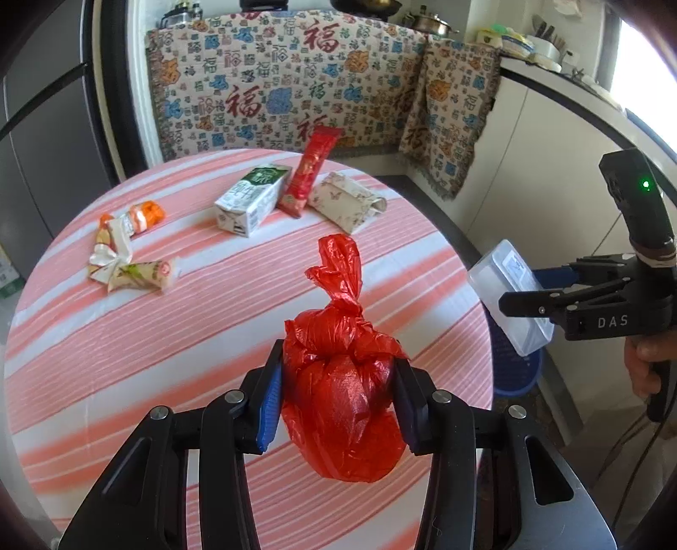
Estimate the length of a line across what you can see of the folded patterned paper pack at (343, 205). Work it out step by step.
Physical span ≈ 5.7 cm
Edge pixels: (332, 221), (360, 184)
Apparent span = sqrt((360 - 332)^2 + (221 - 184)^2) = 46 px
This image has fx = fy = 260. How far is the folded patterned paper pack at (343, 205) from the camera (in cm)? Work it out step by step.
Distance = focal length * physical span / apparent span = 260 * 5.7 / 46 = 32.2 cm
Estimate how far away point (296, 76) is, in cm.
65.5
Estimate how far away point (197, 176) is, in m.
0.38
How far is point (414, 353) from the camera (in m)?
0.22
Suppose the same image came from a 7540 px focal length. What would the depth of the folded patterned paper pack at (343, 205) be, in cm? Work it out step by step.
Distance = focal length * physical span / apparent span = 7540 * 5.7 / 46 = 934.3 cm
